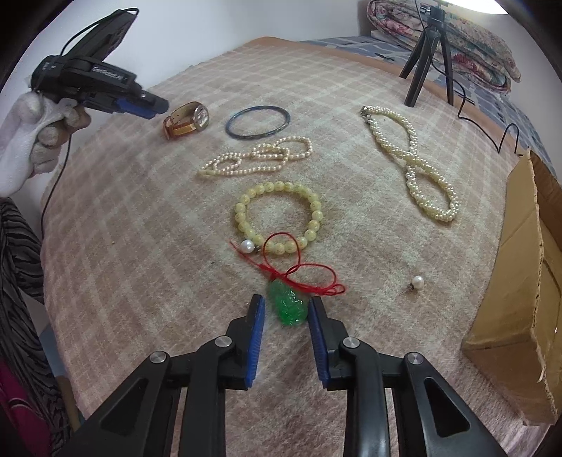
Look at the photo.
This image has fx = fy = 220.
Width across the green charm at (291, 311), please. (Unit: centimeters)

It measures about 1.5 cm.

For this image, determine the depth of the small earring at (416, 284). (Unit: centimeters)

Around 11.6 cm.

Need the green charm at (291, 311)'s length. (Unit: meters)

0.030 m.

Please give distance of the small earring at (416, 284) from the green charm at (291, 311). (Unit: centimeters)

8.1 cm or so.

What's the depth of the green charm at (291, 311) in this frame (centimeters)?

Roughly 11.8 cm from the viewpoint.

